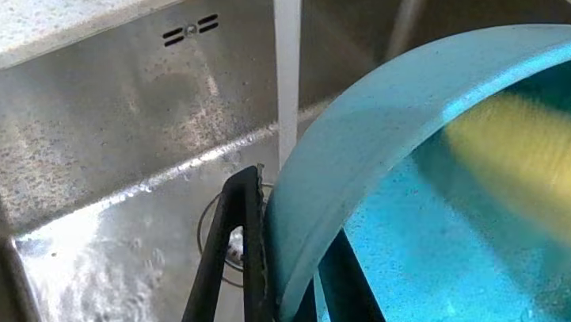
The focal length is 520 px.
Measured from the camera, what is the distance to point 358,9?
521mm

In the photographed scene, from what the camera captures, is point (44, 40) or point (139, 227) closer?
point (44, 40)

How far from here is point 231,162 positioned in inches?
22.49

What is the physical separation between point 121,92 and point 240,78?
119 millimetres

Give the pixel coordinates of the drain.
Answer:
[235,236]

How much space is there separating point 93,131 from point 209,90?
114mm

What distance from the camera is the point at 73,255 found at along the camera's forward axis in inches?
19.63

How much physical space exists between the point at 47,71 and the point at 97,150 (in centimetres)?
10.5

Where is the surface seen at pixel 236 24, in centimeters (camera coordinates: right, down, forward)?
(-4.3, -11.4, 45.1)

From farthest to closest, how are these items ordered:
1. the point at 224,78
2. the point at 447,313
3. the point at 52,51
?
the point at 224,78 > the point at 52,51 > the point at 447,313

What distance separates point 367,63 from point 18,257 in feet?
1.39

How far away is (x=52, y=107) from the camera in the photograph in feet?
1.33

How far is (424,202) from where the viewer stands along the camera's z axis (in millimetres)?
157

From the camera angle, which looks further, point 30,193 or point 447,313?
point 30,193

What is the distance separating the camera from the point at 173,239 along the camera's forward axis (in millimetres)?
519

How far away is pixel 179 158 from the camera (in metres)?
0.55

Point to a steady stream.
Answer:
(287, 36)

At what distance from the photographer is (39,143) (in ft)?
1.40

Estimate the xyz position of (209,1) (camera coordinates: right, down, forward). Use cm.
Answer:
(-6.1, -12.5, 41.9)
